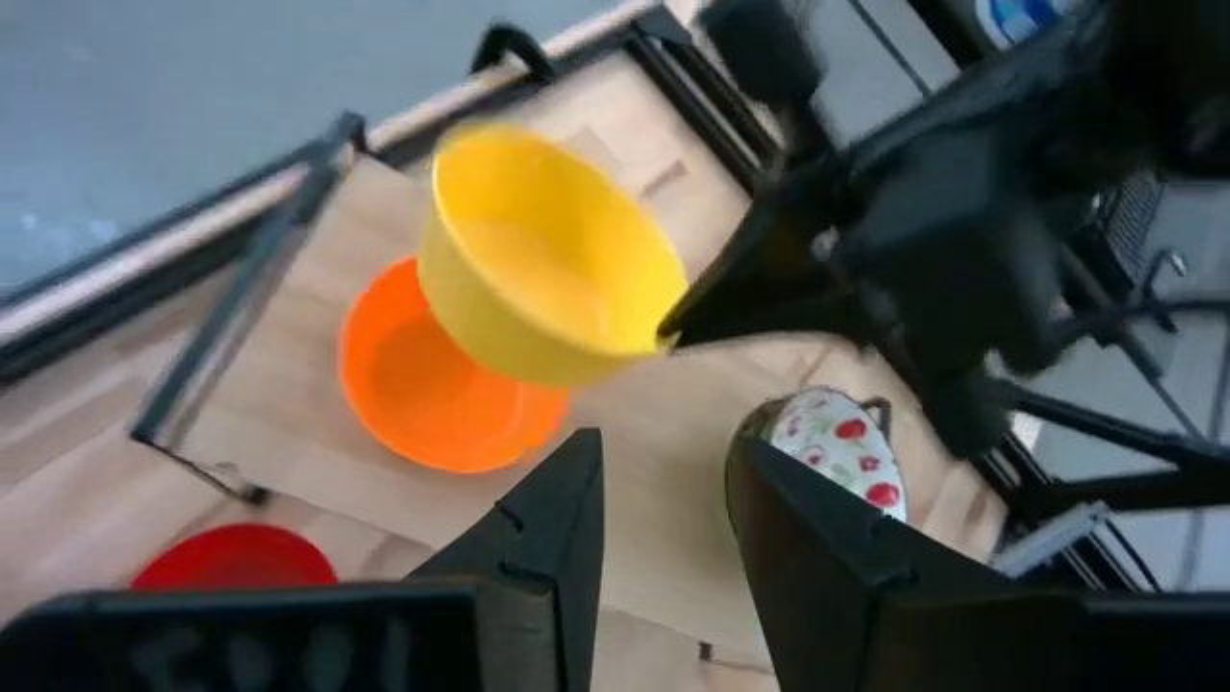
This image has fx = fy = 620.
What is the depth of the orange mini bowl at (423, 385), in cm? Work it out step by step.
True span ~ 11.1 cm
Opposite edges: (350, 310), (518, 456)
Span in pixels = sqrt((518 - 350)**2 + (456 - 310)**2) = 223 px
Distance = focal length * true span / span in pixels = 620 * 11.1 / 223 = 30.9 cm
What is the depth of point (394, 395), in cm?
31.3
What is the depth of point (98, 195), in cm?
118.8
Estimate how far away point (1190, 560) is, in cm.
243.4
